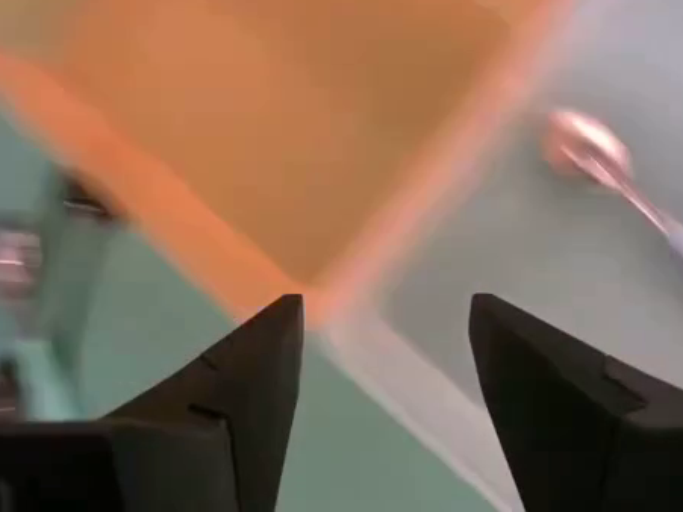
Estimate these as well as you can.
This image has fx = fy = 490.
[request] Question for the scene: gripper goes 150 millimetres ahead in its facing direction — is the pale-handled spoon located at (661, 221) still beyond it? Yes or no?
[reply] no
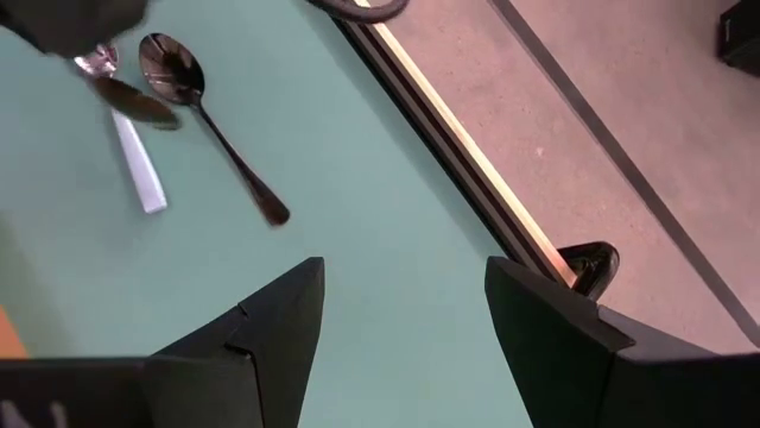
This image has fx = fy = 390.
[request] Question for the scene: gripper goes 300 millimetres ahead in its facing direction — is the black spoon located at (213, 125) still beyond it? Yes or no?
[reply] no
